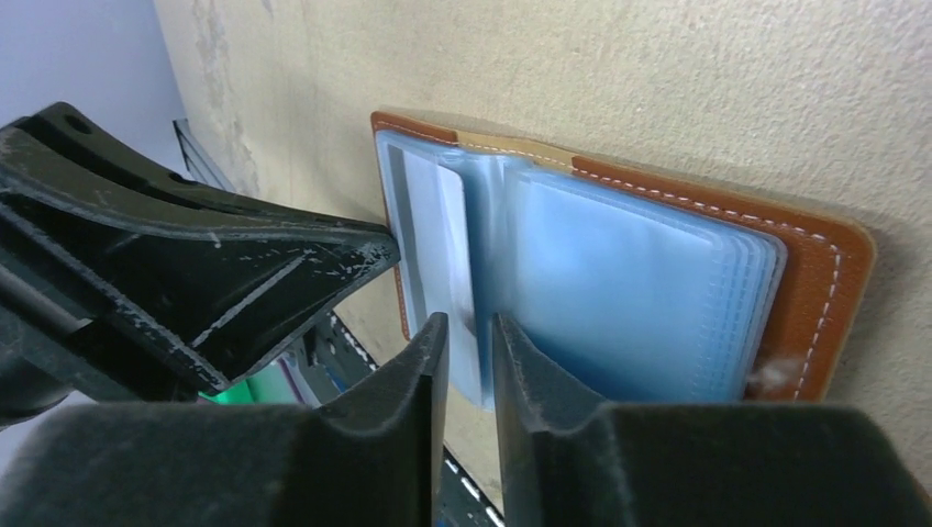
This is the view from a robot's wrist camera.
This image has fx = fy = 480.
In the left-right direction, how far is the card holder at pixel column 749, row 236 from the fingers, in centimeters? Right by 5.0 centimeters
